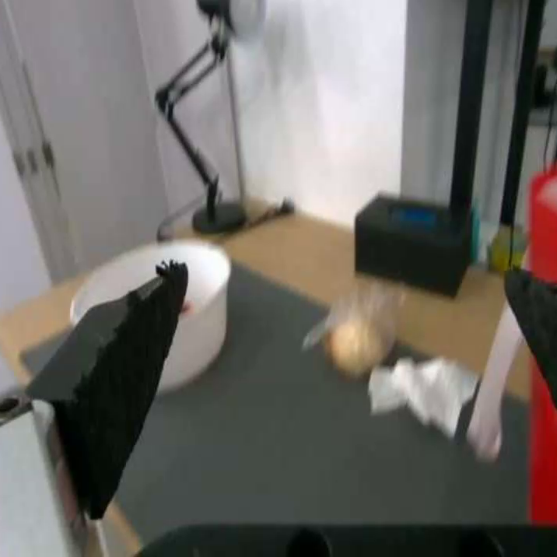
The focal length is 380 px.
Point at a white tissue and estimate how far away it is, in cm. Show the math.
Pixel: (436, 387)
Endpoints: (371, 375), (464, 403)
Apparent span = √((464 - 371)² + (403 - 375)²) = 97 px
Actual span ≈ 12.0 cm
Distance from the camera = focal length × actual span / apparent span = 380 × 12.0 / 97 = 47.0 cm
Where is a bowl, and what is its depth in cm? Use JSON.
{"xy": [202, 322], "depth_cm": 53.1}
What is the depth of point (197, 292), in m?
0.670
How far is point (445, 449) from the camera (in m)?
0.444
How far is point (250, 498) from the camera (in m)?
0.406
